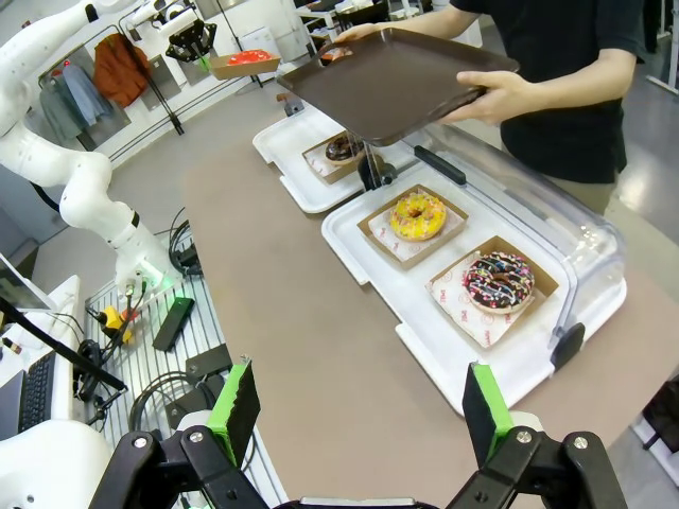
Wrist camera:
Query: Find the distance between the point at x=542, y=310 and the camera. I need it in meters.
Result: 0.463
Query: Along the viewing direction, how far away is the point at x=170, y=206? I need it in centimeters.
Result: 270.6
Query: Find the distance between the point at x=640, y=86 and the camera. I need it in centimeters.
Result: 204.7
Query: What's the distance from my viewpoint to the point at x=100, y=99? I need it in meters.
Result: 3.125
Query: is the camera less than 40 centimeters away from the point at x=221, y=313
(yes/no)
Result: No
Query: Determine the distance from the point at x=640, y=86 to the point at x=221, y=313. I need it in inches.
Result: 126.0
